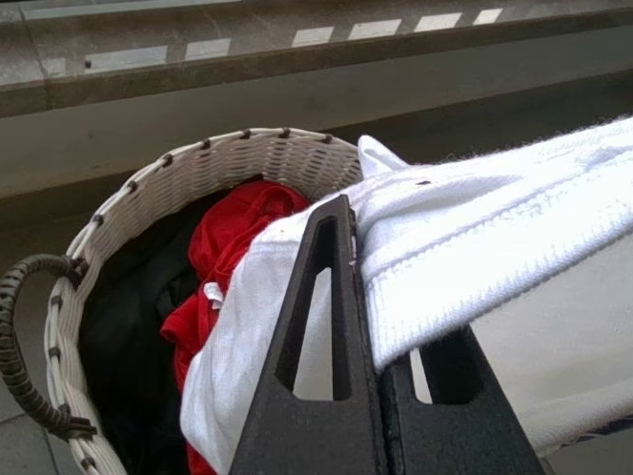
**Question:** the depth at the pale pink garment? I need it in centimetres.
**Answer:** There isn't a pale pink garment in this view.

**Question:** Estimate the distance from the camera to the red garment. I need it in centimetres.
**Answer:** 53.2 cm.

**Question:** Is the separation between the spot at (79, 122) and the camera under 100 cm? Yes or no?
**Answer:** Yes.

